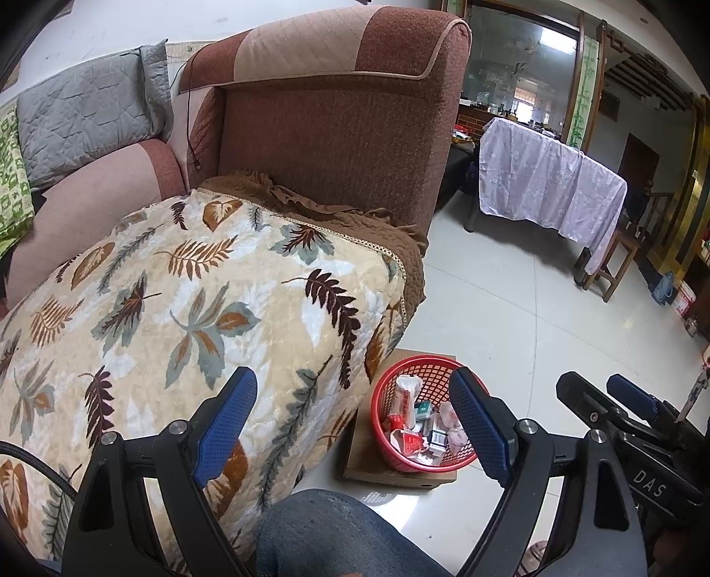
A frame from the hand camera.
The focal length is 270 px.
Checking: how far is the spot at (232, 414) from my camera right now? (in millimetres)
approx. 91 mm
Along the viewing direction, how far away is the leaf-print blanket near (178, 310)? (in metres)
approx. 0.344 m
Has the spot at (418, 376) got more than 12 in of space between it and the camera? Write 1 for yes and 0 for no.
1
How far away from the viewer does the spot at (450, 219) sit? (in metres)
approx. 1.714 m
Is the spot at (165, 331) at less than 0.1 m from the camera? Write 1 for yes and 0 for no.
0
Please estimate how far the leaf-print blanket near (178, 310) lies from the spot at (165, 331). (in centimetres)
approx. 4.1 cm
